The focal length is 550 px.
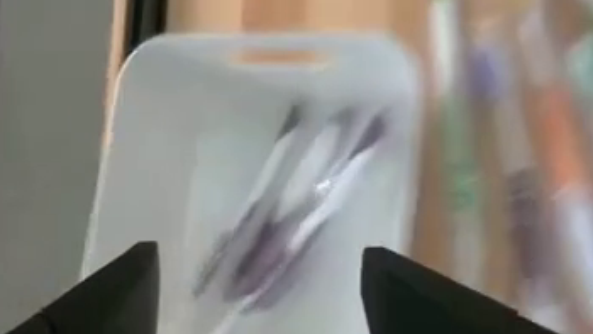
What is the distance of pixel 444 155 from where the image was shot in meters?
0.280

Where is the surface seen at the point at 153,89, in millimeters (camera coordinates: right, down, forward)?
(-71, -38, 263)

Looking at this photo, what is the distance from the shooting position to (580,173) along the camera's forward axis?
0.263 m

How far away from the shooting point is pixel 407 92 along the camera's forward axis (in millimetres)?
261

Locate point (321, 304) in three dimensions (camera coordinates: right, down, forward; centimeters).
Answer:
(1.1, 7.0, 28.3)

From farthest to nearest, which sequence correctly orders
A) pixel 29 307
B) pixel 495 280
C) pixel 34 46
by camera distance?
pixel 34 46 > pixel 29 307 > pixel 495 280

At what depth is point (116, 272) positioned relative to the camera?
87 millimetres

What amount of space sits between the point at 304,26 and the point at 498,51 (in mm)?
102

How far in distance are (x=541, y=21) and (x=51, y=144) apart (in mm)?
1348

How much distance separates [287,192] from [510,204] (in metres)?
0.104

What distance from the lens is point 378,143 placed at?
28.4cm

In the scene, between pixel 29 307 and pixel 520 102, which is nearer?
pixel 520 102

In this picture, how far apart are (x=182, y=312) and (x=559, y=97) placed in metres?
0.204

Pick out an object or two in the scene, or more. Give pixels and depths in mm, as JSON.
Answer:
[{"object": "white bin", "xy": [175, 167], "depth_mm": 282}]

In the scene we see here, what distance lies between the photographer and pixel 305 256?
289 mm

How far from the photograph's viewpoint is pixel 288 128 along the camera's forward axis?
293 mm

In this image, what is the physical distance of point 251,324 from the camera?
28.0 centimetres
